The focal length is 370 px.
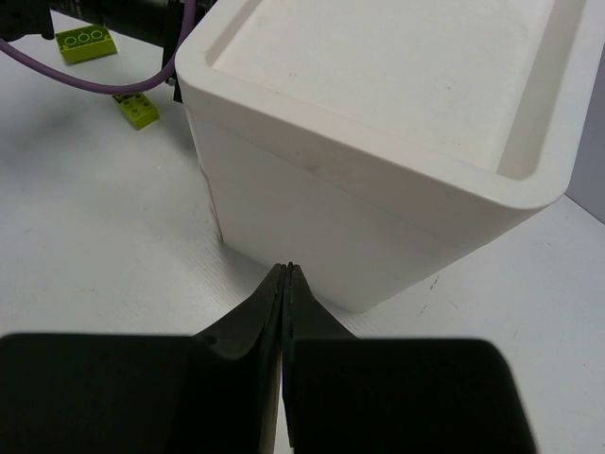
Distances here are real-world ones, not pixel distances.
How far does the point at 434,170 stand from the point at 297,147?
6.6cm

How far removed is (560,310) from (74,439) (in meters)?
0.518

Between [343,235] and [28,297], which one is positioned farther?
[28,297]

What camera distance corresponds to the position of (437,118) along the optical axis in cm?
19.8

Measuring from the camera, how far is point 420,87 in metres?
0.204

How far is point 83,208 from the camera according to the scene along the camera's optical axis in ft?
1.342

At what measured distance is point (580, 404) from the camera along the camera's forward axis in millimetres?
393

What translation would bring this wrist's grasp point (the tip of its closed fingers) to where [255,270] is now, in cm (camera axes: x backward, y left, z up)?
(-25.7, 4.5, -2.4)

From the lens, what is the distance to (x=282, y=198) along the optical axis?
0.238 metres

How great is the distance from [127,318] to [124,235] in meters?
0.091

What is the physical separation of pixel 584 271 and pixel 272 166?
1.464 ft

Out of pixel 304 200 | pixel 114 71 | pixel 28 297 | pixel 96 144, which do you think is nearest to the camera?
pixel 304 200

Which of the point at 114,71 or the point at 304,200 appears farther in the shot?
the point at 114,71

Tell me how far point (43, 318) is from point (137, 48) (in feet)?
1.179

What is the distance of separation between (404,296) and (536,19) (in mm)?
277

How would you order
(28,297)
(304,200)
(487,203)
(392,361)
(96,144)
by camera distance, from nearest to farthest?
(392,361)
(487,203)
(304,200)
(28,297)
(96,144)

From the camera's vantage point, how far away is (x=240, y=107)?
175 mm

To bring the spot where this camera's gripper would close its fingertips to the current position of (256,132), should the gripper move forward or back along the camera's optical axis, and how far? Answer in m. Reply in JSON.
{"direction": "forward", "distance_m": 0.038}

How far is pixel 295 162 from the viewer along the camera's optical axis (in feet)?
0.638

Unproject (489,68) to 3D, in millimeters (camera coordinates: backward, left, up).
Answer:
(-216, -110, 96)

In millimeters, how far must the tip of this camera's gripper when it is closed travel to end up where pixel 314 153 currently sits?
64

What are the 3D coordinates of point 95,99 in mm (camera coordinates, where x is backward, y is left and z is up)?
(-459, 260, 166)

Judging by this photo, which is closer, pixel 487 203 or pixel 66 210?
pixel 487 203

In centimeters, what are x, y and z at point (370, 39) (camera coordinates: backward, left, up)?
(-21.2, -3.9, 11.2)

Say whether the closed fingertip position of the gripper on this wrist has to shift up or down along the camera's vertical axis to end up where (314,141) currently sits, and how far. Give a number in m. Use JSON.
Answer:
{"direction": "up", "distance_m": 0.059}

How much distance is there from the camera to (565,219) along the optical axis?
477 mm

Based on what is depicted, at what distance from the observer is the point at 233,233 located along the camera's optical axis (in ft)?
1.176
